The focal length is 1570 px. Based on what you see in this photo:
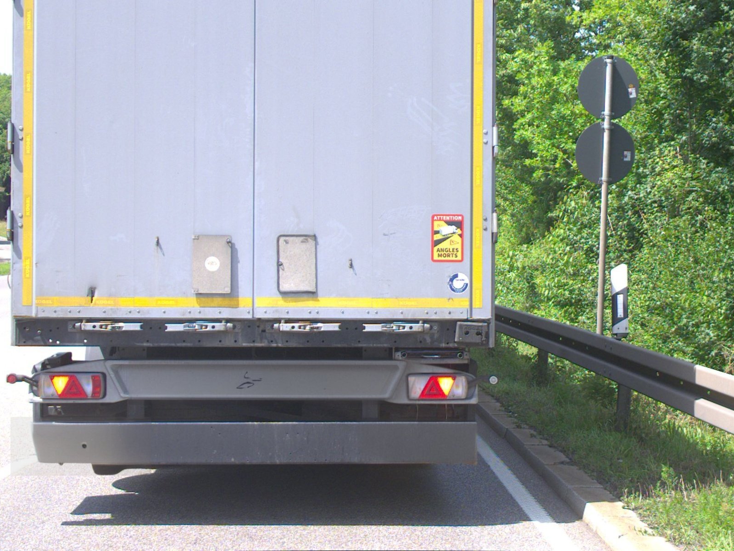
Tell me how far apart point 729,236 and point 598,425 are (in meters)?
6.29

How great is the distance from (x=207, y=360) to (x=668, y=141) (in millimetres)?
12764

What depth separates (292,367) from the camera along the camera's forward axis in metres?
12.4

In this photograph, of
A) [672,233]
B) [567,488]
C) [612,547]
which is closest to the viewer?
[612,547]

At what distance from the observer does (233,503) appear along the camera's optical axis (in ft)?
30.3

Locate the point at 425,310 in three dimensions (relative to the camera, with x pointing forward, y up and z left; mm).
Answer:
(8187, -181, -306)

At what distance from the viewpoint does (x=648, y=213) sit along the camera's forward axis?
22.3 metres

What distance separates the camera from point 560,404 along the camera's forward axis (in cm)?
1386

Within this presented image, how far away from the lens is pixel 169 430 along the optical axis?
9044 millimetres

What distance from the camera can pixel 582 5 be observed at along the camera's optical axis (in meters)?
31.3

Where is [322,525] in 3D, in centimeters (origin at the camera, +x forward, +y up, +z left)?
(861, -135, 24)

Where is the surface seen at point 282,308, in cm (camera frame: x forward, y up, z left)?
(815, -17, 44)

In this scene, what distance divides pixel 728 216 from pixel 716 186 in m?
2.26

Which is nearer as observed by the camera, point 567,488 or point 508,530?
point 508,530

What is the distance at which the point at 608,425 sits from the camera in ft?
40.3

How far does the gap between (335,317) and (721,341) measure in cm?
830

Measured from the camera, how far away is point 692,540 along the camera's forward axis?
7.75 m

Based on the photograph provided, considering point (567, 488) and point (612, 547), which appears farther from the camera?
point (567, 488)

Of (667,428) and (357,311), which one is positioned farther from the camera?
(667,428)

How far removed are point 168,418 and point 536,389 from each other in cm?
661

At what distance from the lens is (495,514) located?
29.3 ft

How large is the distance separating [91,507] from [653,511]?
10.3 feet

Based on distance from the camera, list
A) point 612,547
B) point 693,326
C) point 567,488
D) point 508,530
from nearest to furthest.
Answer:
point 612,547 → point 508,530 → point 567,488 → point 693,326
